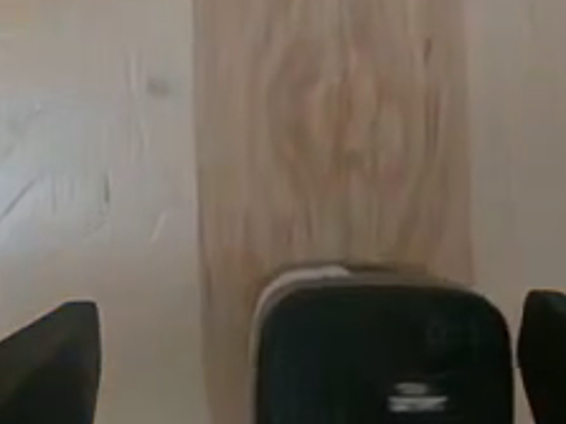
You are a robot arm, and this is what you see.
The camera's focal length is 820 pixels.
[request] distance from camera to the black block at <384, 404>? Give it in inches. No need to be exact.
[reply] 4 in
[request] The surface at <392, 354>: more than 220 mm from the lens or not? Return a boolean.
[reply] false
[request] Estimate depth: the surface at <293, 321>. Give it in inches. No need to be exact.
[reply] 4 in
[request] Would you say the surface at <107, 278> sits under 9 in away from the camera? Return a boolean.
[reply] true
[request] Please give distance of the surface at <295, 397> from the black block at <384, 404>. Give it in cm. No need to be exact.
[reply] 1 cm
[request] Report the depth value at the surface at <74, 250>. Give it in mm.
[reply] 142 mm
